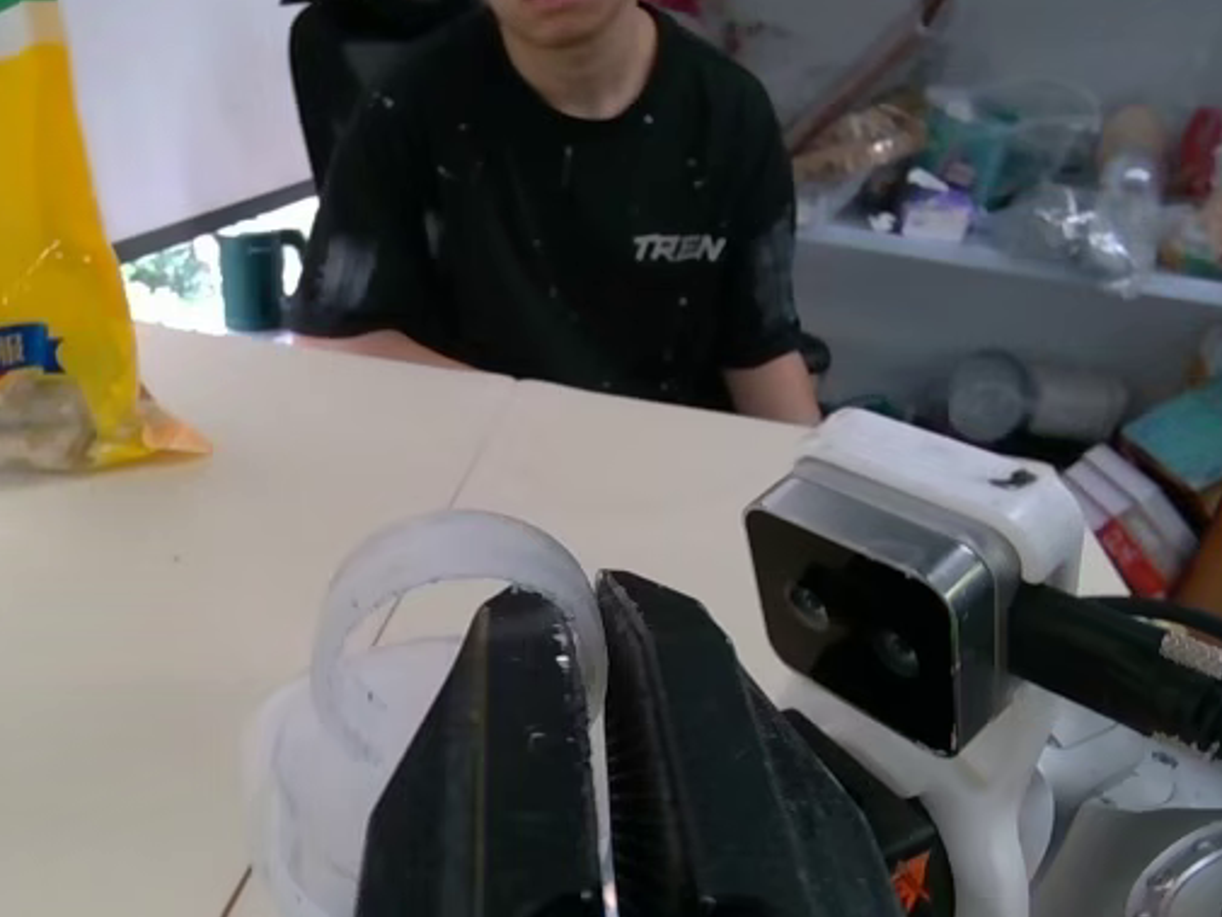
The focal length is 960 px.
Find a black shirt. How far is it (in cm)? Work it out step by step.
Location: (535, 240)
Edges: (338, 151), (791, 230)
Span in the image = sqrt((791 - 338)**2 + (230 - 151)**2) = 460 px
Actual span ~ 44.6 cm
Distance from the camera = focal length * actual span / span in the image = 960 * 44.6 / 460 = 93.1 cm
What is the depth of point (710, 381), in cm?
100.7
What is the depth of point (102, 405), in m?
0.496
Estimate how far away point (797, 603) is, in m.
0.163
